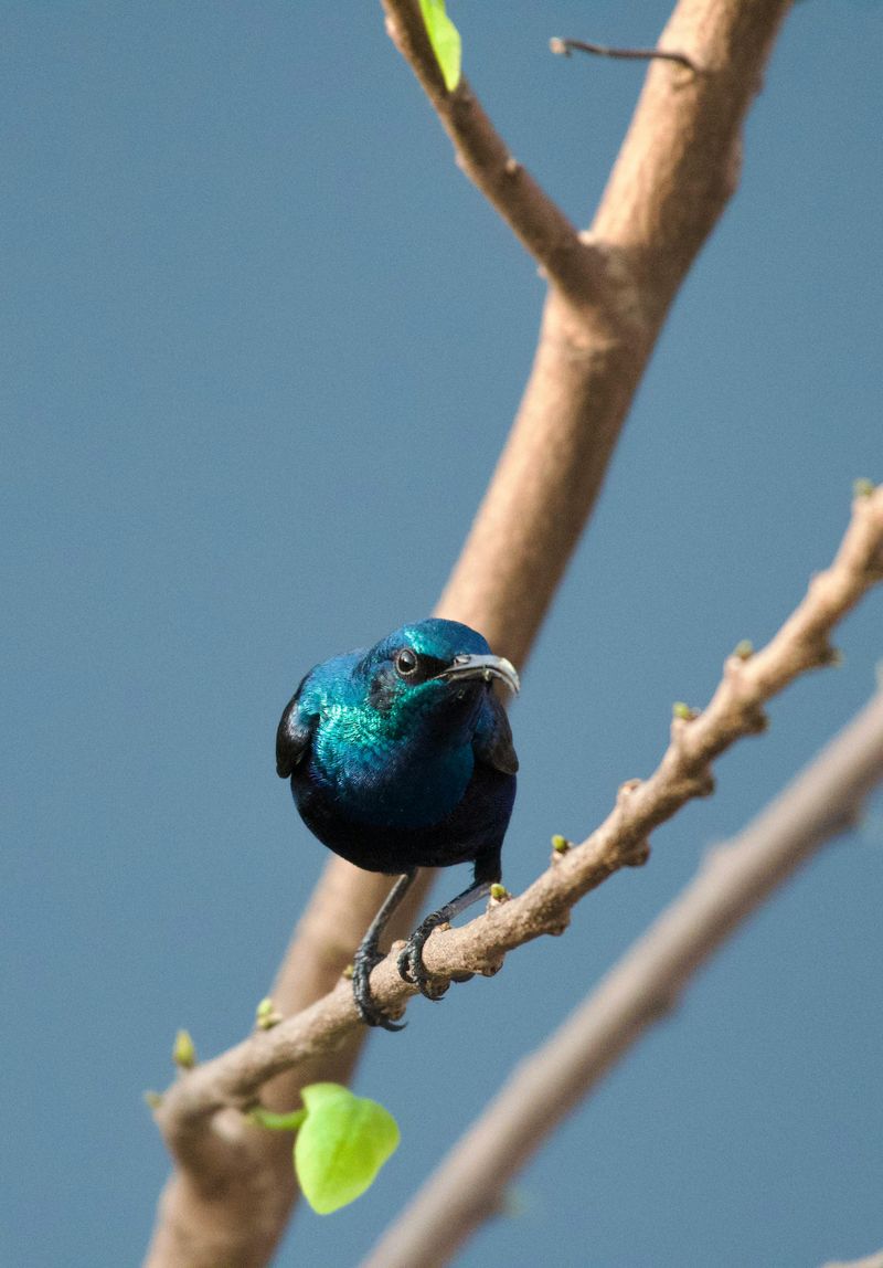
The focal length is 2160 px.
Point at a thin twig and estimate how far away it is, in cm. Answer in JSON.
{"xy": [619, 52], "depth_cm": 38.9}
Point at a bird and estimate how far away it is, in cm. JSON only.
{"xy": [405, 773], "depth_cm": 32.2}
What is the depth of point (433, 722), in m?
0.318
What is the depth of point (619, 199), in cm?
46.8
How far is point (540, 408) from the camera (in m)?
0.462
